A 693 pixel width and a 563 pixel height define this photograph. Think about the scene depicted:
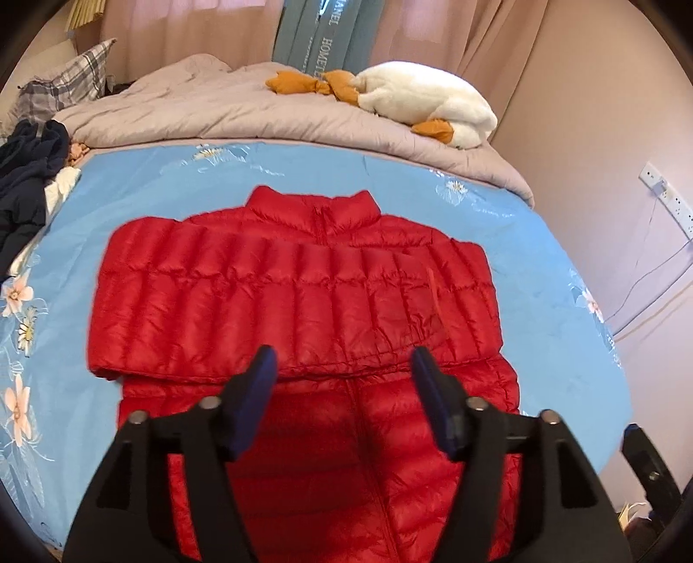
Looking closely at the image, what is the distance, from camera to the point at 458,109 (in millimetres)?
608

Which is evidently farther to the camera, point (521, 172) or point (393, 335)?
point (521, 172)

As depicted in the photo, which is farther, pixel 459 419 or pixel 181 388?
pixel 181 388

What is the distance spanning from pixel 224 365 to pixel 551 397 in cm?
41.6

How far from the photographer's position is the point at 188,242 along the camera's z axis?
21.5 cm

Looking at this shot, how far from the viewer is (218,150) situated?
474 millimetres

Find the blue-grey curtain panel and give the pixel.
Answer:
(322,39)

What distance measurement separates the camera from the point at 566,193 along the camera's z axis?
873mm

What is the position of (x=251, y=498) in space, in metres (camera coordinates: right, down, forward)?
(-0.070, 0.156, 0.137)

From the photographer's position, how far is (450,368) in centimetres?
24.9

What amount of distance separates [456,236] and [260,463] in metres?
0.457

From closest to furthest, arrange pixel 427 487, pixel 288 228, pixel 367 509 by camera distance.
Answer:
pixel 367 509 → pixel 427 487 → pixel 288 228

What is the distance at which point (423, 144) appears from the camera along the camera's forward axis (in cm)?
63.5

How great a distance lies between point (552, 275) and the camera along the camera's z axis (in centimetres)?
48.1

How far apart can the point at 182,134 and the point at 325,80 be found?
1.907ft

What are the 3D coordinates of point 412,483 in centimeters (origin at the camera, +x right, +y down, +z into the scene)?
(5.3, 16.5, 17.0)

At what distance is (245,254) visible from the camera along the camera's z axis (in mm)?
229

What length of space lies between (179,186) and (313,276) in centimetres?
33.7
